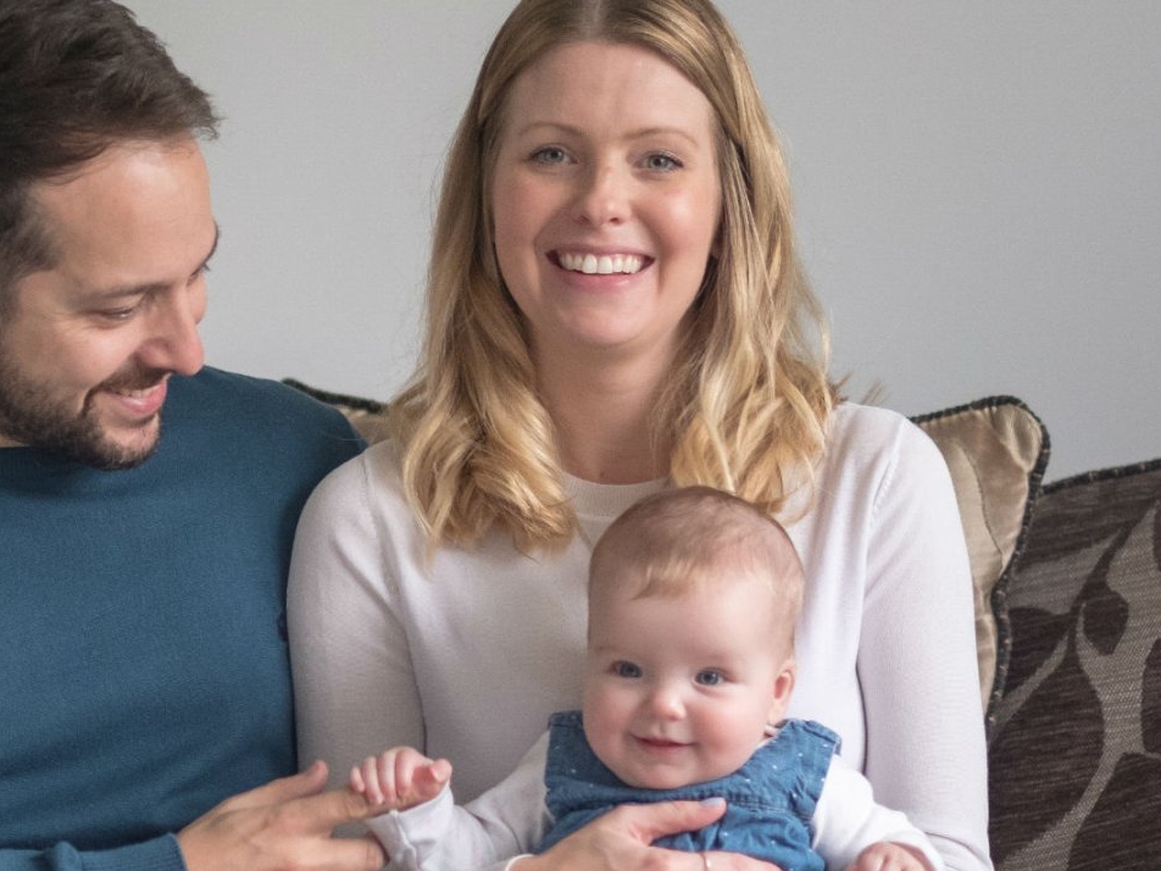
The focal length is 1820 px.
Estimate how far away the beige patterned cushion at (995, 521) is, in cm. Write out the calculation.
Opposite edges: (919, 415), (990, 703)
Physical size ≈ 36.6 cm
Size in pixels = √((990 - 919)² + (703 - 415)²) = 297 px
Depth = focal length × physical size / size in pixels = 1820 × 36.6 / 297 = 224.3 cm
